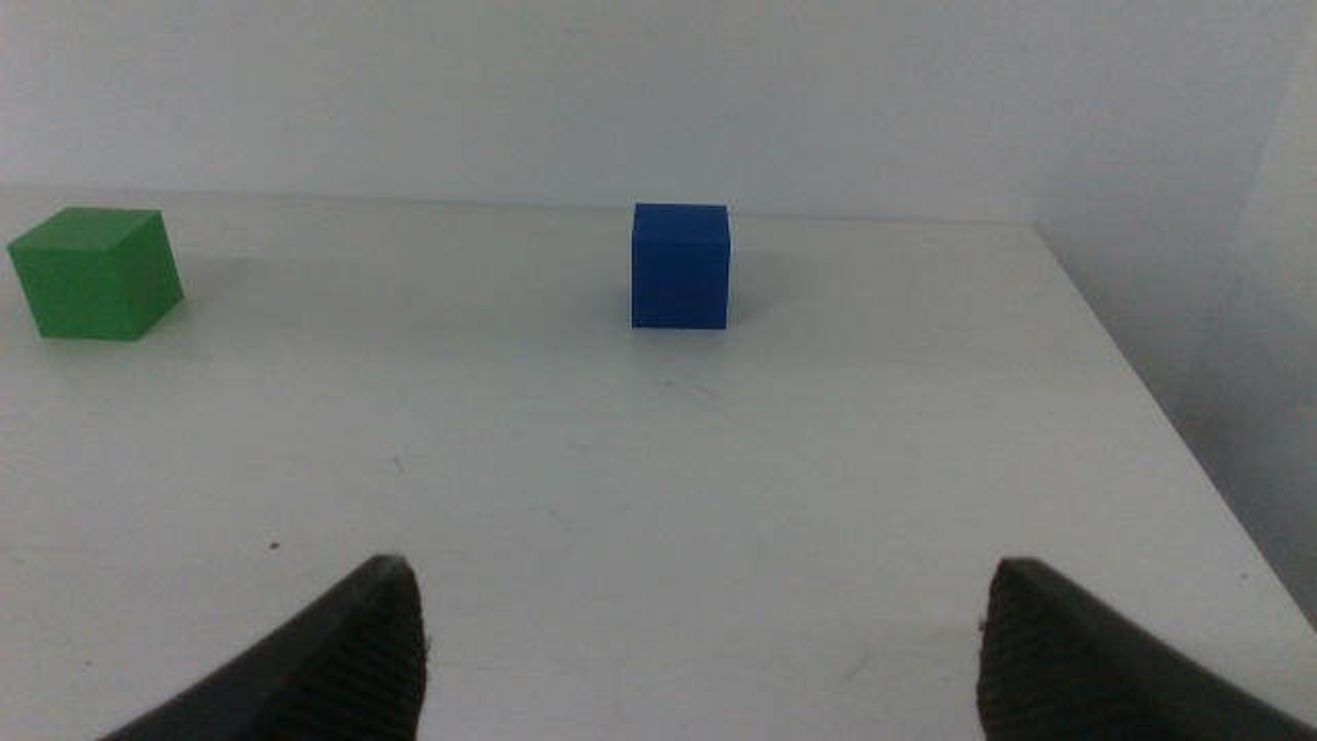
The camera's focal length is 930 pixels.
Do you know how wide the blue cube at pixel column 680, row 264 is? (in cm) About 5 cm.
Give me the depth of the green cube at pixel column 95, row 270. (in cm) About 46 cm.
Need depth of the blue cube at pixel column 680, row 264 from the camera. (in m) About 0.47 m.
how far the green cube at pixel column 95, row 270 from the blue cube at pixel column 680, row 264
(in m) About 0.29 m.
